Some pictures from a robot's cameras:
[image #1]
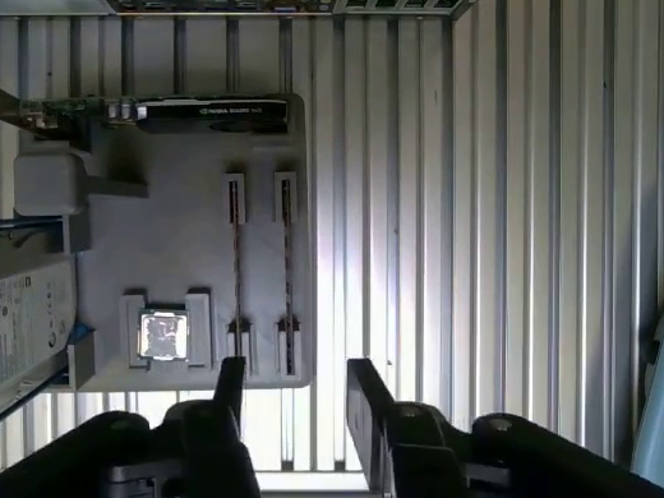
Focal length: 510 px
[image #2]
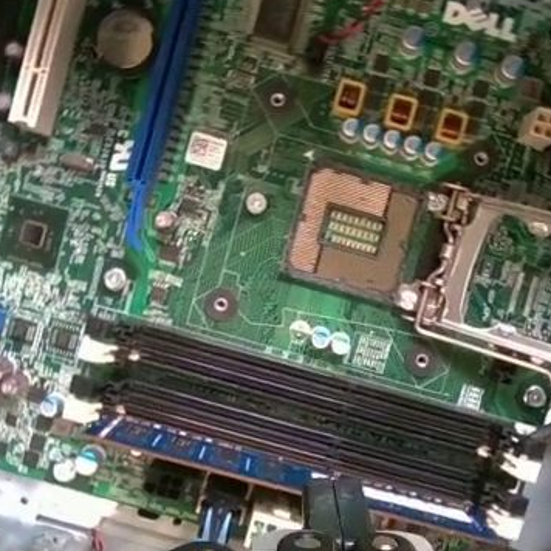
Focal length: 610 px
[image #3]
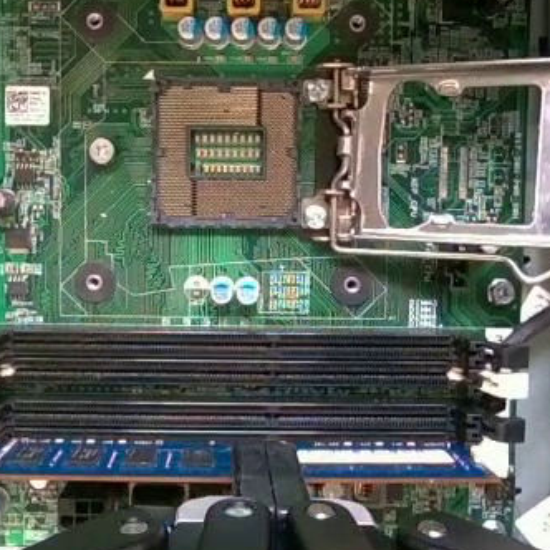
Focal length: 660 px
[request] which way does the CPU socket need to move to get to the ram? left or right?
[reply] left
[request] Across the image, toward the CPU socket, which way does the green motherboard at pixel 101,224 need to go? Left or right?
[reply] right
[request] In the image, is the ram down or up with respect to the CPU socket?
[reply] down
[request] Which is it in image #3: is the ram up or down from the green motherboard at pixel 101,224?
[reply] down
